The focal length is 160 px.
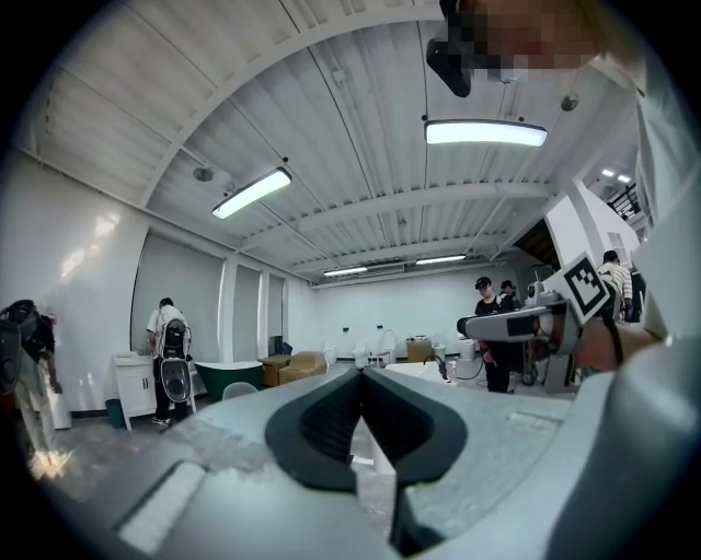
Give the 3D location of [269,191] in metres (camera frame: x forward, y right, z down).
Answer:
(1.421, -0.838, -0.905)

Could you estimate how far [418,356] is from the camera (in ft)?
12.180

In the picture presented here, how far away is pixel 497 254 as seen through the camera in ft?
11.003

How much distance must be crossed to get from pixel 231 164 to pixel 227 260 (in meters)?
2.081

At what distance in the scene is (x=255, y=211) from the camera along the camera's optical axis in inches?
84.13

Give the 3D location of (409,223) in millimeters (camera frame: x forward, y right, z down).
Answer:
(2736, 963, -1039)

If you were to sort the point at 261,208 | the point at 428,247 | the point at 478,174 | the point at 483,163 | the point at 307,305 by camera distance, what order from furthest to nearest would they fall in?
the point at 307,305 → the point at 428,247 → the point at 261,208 → the point at 478,174 → the point at 483,163

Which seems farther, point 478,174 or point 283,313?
point 283,313

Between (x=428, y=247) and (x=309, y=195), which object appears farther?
(x=428, y=247)

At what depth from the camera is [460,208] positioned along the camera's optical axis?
2.251m

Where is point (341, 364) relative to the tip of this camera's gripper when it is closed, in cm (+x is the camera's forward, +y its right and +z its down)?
(428.3, -37.9, 228.5)

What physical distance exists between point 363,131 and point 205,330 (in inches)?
142.11

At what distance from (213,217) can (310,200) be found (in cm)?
163.1

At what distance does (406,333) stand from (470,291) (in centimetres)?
213.7

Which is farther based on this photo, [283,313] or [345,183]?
[283,313]

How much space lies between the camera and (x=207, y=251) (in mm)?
2358

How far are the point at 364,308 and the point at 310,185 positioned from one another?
367.4 cm

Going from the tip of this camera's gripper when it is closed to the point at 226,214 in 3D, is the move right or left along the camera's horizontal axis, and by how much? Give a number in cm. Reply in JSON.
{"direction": "left", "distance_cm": 156.0}

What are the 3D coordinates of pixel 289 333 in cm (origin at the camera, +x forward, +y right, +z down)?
(412.5, -171.4, 134.6)

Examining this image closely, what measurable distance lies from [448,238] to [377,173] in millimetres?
2406

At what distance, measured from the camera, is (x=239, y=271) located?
309.7 cm

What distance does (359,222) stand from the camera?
8.746ft

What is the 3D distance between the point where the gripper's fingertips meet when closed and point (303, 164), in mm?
1974

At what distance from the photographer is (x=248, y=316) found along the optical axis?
3170 millimetres

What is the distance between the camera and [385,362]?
283.6 centimetres

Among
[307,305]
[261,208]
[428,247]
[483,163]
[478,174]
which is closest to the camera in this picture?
[483,163]

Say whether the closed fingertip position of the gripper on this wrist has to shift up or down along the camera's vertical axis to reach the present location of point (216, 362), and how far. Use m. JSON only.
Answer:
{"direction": "down", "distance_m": 1.391}
